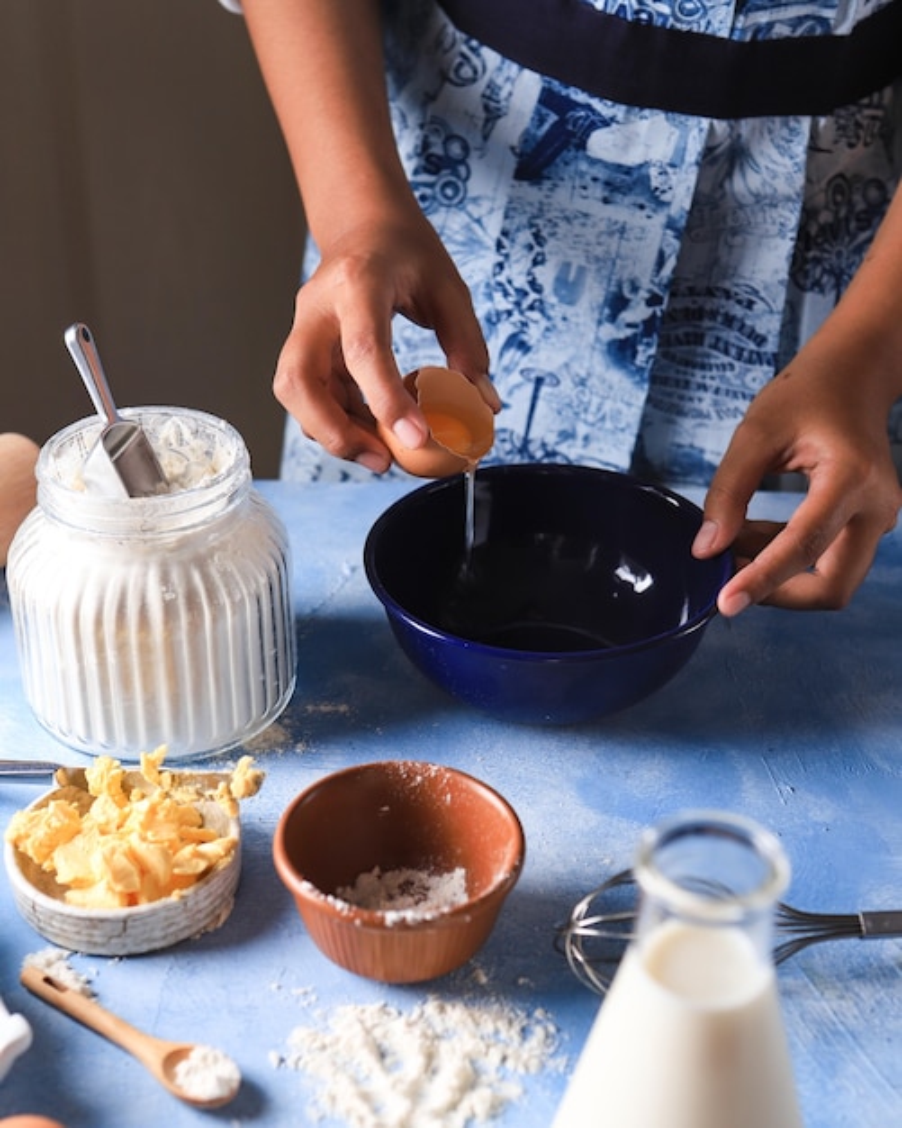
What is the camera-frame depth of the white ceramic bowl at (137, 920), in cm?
76.1
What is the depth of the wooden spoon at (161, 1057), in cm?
70.5
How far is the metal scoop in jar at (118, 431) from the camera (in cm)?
88.2
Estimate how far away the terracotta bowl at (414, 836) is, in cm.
77.9
